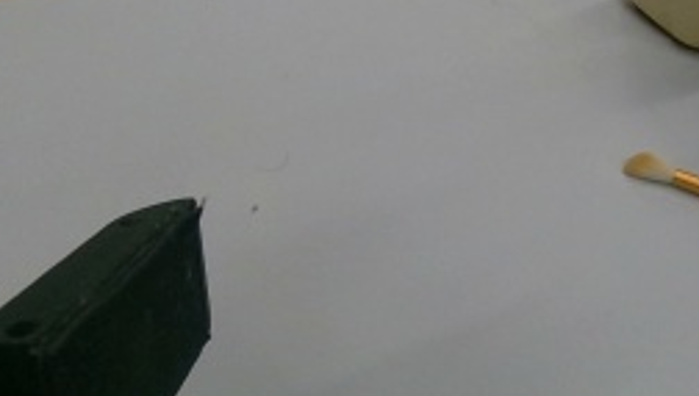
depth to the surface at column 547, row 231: 0.231 m
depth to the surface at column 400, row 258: 0.223 m
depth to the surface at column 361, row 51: 0.317 m
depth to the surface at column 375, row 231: 0.233 m
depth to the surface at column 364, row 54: 0.315 m
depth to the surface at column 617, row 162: 0.256 m
